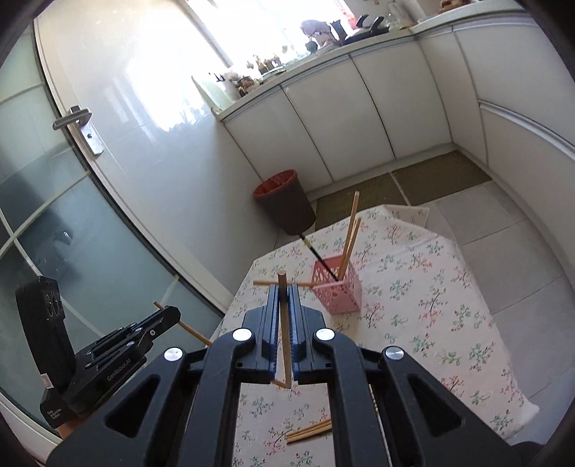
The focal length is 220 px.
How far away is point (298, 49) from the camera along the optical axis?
1.218 metres

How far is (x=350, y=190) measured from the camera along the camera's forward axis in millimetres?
1266

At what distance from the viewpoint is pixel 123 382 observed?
97 millimetres

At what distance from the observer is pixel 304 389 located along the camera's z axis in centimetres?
33.5

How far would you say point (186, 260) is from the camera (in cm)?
57.2

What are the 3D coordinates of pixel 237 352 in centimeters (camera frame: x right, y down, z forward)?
(-1.6, 4.0, 6.9)

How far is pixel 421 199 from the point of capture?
89.4cm

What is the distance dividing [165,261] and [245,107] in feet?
3.140

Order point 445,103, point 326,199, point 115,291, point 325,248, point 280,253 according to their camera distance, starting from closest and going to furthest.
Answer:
point 115,291 → point 325,248 → point 280,253 → point 445,103 → point 326,199

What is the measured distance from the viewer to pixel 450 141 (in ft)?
3.066

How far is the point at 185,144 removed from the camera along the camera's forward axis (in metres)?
0.846

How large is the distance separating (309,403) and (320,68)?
4.171 feet

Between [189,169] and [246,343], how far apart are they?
35.92 inches

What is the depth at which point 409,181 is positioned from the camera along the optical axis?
3.394 feet

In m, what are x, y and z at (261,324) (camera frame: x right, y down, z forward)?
(-0.010, 0.037, 0.089)

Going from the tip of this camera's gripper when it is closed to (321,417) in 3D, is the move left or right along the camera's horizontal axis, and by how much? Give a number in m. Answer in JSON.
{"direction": "right", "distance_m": 0.062}

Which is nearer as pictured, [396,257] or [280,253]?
[396,257]

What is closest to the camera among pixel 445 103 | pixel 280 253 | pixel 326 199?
pixel 280 253

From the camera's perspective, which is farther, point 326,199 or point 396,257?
point 326,199

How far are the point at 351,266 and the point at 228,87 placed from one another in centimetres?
155.5

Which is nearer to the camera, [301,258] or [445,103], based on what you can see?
[301,258]

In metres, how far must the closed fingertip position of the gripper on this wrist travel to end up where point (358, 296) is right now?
0.326

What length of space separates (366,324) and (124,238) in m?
0.565

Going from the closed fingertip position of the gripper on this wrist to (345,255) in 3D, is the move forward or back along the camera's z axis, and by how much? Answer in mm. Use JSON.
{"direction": "forward", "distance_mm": 270}

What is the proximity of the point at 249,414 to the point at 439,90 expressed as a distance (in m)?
1.503

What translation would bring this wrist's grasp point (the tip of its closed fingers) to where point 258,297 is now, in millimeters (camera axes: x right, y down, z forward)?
(-71, 130, 470)

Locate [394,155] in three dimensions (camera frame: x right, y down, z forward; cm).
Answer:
(63.1, -47.0, 109.3)
